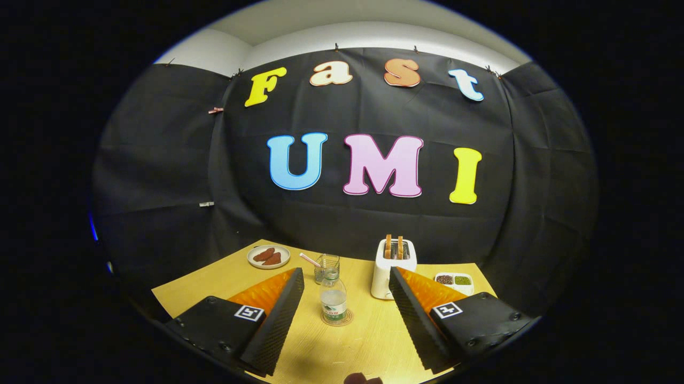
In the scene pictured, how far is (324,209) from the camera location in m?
0.804

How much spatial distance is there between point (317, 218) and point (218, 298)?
29.87 inches

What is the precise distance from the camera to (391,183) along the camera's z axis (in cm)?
72.4

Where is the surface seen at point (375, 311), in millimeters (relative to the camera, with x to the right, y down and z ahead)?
(79, 360, 387)

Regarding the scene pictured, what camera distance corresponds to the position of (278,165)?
2.713 ft

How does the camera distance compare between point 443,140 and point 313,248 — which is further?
point 313,248

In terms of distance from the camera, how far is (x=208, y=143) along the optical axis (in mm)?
839

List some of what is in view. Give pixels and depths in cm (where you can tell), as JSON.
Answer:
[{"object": "small plate", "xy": [269, 256], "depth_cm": 68.5}, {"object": "round coaster", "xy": [338, 321], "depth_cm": 33.9}, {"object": "straw", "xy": [309, 260], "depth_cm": 52.9}, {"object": "wooden table", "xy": [368, 346]}, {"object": "white toaster", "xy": [382, 272], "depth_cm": 43.0}, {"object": "white divided dish", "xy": [454, 281], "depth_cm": 47.4}]

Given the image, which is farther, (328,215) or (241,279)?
(328,215)

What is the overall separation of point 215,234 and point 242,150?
0.685 meters

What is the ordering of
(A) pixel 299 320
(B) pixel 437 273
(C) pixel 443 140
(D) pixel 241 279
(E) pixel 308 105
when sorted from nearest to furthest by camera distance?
(A) pixel 299 320
(D) pixel 241 279
(B) pixel 437 273
(C) pixel 443 140
(E) pixel 308 105

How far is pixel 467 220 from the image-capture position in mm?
672

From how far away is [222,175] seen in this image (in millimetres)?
932

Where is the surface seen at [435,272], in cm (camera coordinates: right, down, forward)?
(36.2, 34.7, 59.5)

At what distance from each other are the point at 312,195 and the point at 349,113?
0.476 metres

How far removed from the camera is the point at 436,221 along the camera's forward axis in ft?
2.314

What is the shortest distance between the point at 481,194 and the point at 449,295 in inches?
31.51

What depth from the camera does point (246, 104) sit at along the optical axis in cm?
83.7
